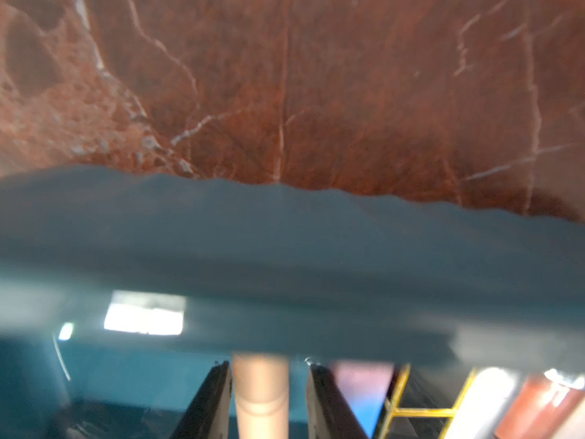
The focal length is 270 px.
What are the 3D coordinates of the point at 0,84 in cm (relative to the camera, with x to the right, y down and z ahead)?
(-8.0, -3.4, 6.6)

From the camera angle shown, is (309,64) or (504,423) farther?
(504,423)

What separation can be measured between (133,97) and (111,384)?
0.114 meters

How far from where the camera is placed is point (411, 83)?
7.6 cm

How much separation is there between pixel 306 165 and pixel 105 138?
60mm

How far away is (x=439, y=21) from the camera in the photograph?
0.234 ft

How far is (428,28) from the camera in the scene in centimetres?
7.2

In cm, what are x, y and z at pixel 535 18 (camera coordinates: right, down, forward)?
(6.0, -4.6, 7.3)

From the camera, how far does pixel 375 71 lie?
7.4 centimetres

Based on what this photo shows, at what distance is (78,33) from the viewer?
6.4 centimetres

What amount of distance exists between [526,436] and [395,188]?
0.102m

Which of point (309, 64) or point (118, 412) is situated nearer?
point (309, 64)

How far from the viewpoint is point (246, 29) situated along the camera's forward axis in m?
0.068

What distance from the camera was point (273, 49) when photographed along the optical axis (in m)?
0.070

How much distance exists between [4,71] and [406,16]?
0.348 feet

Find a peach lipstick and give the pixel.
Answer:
[258,401]

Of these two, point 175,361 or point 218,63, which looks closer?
point 218,63

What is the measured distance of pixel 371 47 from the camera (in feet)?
0.236
